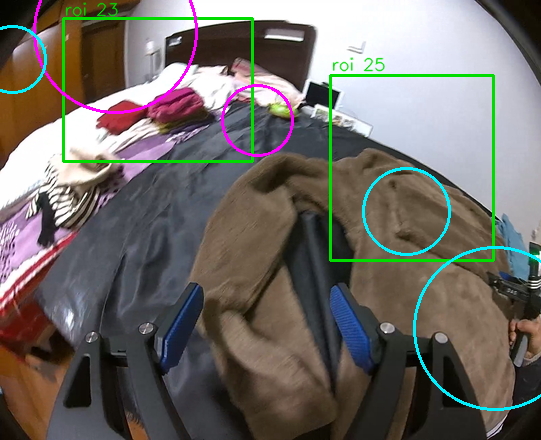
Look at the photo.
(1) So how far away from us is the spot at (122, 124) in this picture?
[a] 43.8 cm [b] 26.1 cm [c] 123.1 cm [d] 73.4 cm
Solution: d
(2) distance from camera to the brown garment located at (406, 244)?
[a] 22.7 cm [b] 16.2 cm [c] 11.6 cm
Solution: a
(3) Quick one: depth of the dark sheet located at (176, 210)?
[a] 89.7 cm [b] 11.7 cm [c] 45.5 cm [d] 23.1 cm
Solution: d
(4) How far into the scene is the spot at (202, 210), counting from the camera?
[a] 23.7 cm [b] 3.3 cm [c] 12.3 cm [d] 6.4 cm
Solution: a
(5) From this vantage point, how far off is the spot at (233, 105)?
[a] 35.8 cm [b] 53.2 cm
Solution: b
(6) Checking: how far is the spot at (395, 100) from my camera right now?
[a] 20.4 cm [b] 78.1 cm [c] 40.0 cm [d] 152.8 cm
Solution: b
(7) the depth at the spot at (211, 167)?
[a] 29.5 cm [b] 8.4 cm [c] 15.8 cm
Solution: a
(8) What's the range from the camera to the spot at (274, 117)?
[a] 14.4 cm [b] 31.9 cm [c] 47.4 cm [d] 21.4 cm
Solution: c
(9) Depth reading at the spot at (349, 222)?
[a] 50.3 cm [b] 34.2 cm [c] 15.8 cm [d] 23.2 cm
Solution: d
